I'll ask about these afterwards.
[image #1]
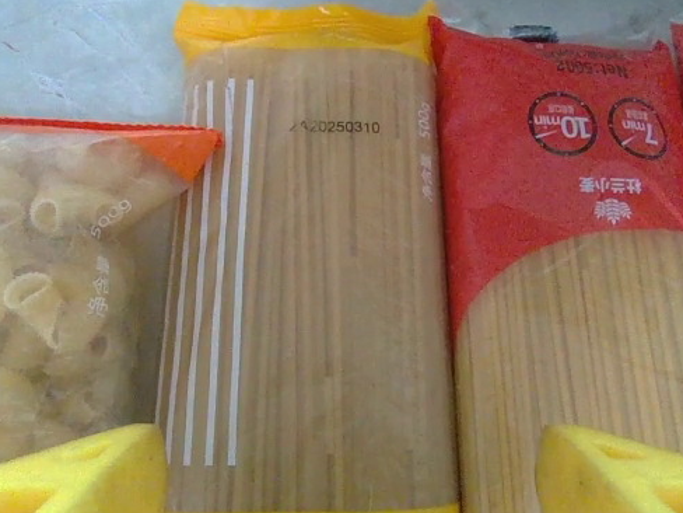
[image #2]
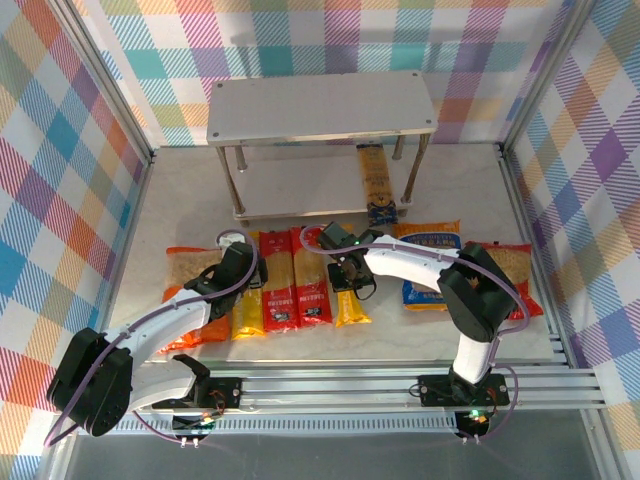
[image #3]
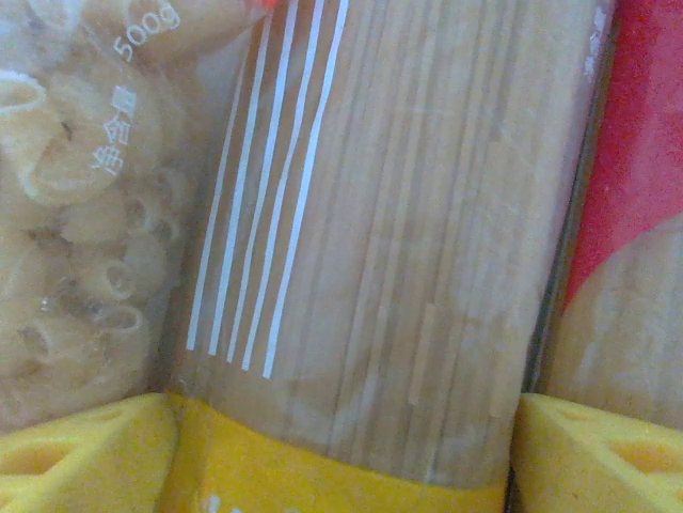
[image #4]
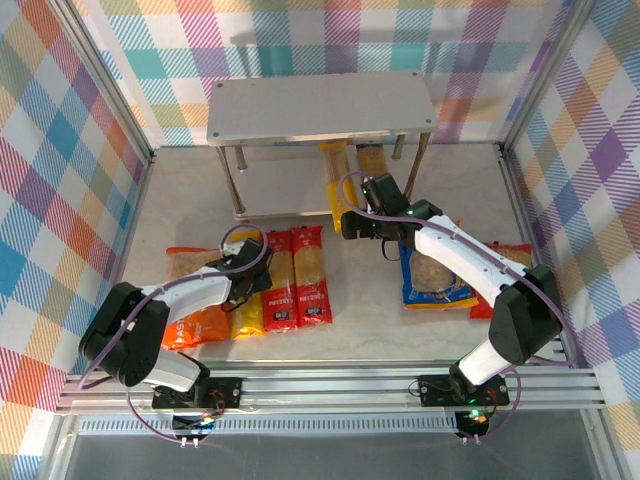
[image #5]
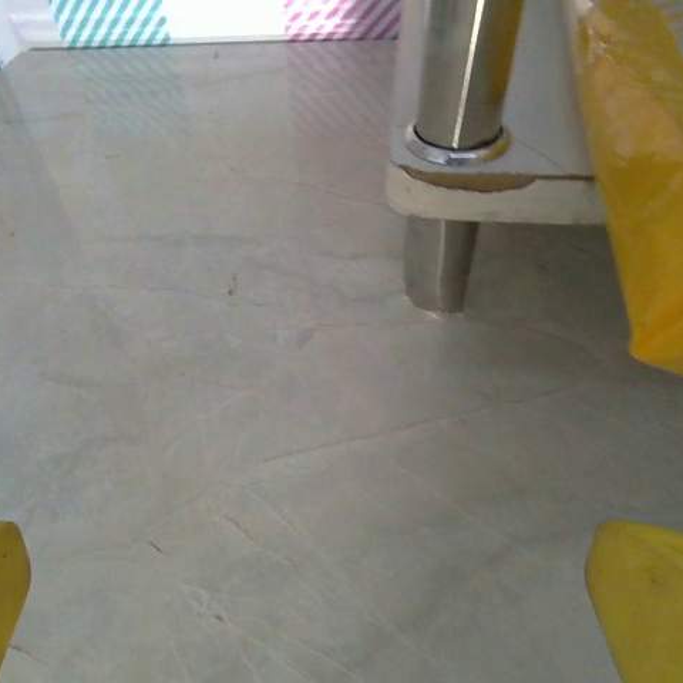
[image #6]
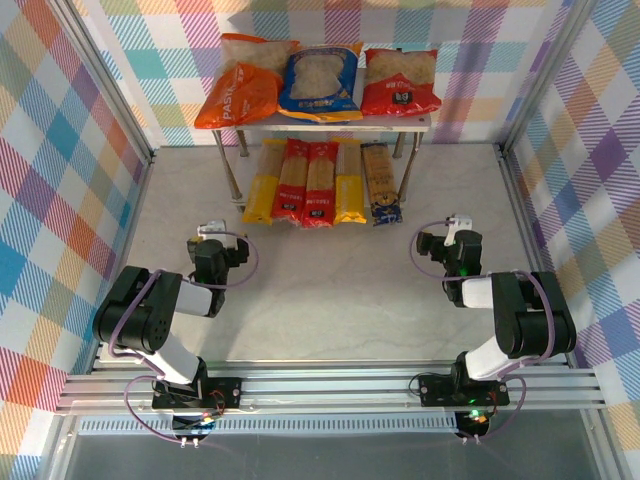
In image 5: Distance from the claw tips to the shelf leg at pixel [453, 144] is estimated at 12.2 cm.
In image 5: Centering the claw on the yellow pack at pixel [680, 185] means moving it 7.3 cm right and 5.3 cm up.
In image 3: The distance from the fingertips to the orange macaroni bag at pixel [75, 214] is 6.6 cm.
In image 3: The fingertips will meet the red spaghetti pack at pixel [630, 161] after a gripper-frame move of 6.0 cm right, 5.3 cm up and 1.7 cm forward.
